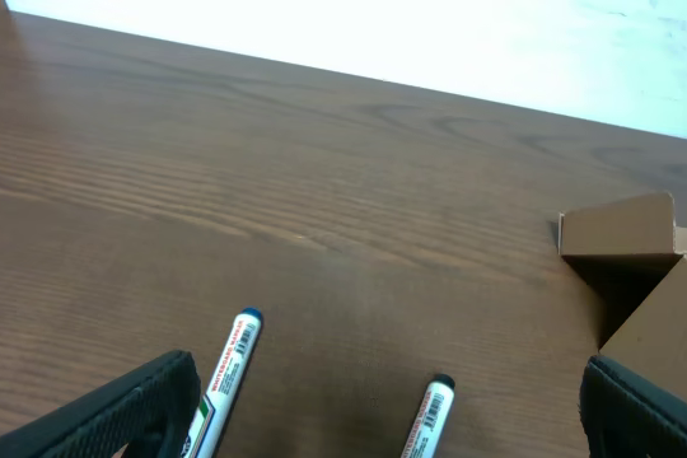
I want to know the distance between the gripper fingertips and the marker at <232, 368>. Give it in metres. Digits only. 0.160
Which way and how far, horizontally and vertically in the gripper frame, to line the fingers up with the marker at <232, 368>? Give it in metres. 0.084 left, then 0.095 down
